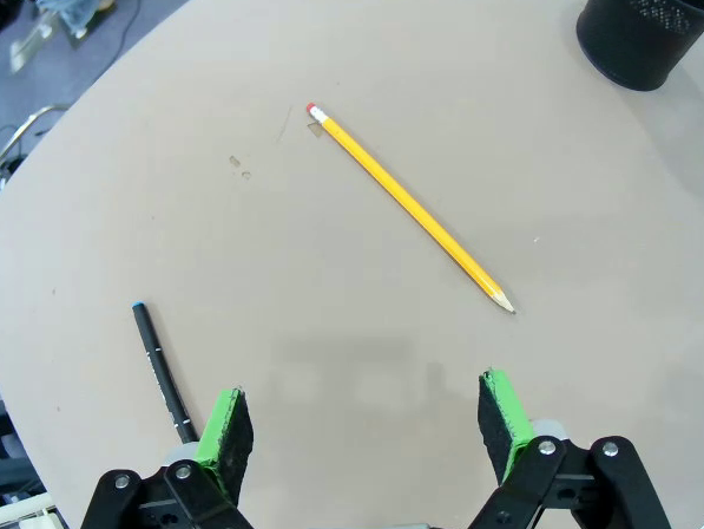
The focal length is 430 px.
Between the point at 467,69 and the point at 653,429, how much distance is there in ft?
0.871

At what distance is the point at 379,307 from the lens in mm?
249

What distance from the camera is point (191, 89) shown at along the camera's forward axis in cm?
29.1

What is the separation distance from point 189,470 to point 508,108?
262 millimetres

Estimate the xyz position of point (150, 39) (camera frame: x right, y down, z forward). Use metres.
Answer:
(-0.174, -0.197, 0.308)

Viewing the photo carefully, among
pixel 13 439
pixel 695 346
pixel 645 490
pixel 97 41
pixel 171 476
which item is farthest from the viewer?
pixel 97 41

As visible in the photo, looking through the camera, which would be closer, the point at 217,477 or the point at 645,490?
the point at 645,490

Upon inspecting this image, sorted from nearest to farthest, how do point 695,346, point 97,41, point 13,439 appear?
point 695,346
point 13,439
point 97,41

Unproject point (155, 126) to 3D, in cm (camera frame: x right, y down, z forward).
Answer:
(-15.0, -10.6, 29.3)

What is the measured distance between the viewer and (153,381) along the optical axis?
0.267 meters

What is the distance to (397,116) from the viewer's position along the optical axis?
0.860 ft

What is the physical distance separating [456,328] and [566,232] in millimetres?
90

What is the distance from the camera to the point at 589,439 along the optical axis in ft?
0.712

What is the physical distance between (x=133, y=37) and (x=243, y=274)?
1671mm

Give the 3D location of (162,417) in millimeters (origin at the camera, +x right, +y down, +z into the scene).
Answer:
(-131, 105, 262)

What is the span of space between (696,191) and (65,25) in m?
2.351

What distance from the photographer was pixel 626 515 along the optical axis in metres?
0.065

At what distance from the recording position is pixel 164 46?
0.996 feet

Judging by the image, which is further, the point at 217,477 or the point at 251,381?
the point at 251,381

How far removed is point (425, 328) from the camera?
9.56 inches

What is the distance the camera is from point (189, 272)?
27.2 cm

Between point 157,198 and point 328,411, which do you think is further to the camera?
point 157,198

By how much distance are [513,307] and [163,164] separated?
10.09 inches
